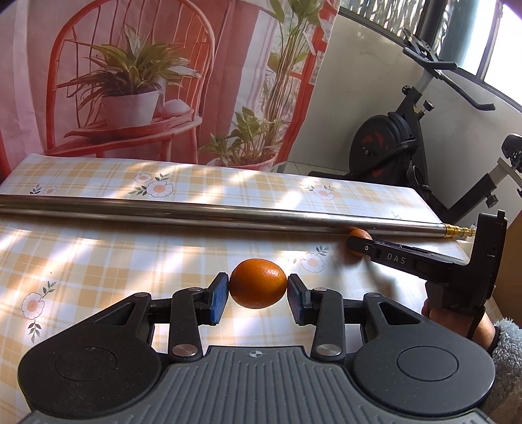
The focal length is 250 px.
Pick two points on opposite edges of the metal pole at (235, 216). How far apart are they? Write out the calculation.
True span ≈ 2.7 cm
Edge pixels: (235, 229), (236, 206)
Span in the image = √((236 - 235)² + (229 - 206)²) = 23 px
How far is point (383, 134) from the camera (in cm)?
108.5
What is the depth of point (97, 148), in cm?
46.2
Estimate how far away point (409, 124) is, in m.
0.93
